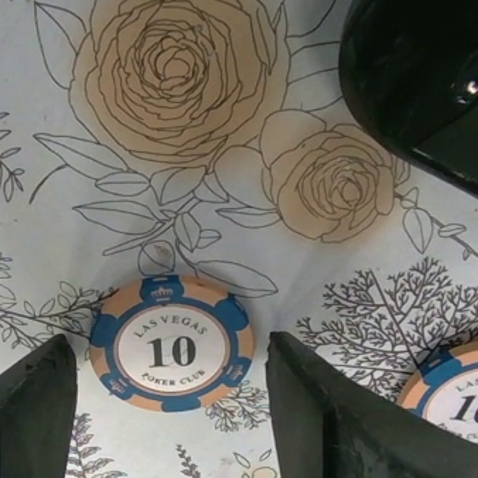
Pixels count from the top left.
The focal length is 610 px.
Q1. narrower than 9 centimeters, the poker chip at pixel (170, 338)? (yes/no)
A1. yes

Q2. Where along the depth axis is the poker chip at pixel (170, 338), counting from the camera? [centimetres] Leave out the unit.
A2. 14.6

